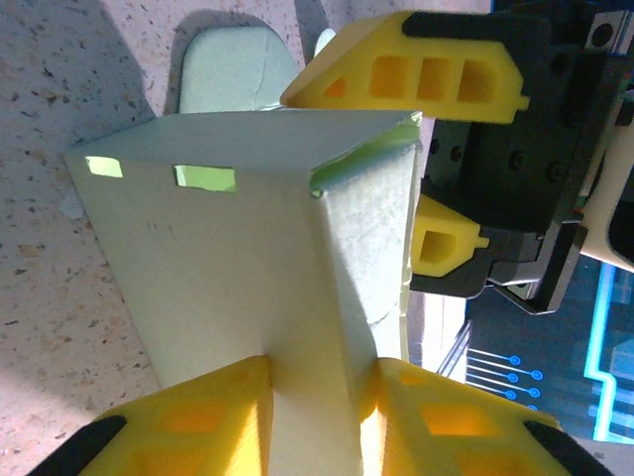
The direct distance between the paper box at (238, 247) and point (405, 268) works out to 38 mm.
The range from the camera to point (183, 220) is 89 mm.
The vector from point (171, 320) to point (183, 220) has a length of 45 mm.
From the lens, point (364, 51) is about 101 mm away.
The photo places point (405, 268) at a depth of 89 mm.
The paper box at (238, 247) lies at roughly 79 mm from the camera.
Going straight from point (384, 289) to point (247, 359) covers 35 mm.
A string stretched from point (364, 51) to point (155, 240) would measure 74 mm.
